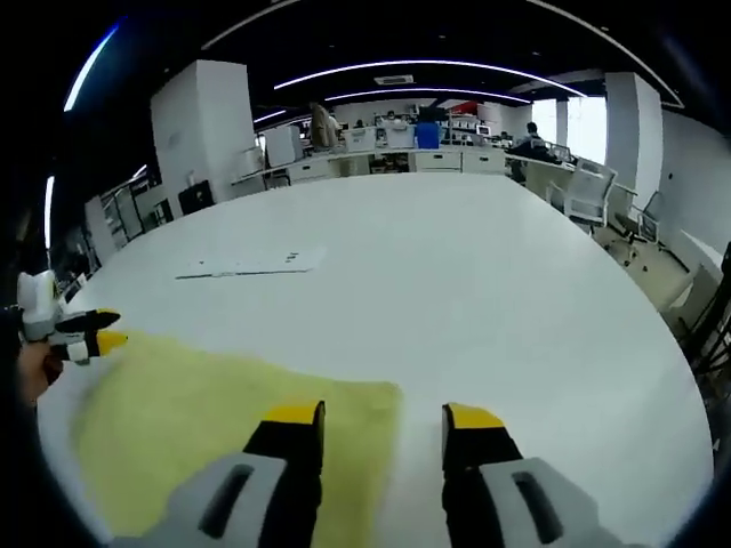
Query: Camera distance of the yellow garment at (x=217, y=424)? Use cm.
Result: About 12.0cm.
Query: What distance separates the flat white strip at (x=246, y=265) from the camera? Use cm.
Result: About 31.0cm.
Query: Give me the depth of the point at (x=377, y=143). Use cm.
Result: About 199.2cm.
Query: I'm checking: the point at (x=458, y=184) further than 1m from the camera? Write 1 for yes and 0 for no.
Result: 0
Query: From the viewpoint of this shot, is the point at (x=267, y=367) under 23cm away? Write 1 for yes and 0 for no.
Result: 1
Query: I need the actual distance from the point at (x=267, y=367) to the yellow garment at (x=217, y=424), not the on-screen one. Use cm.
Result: About 6.1cm.
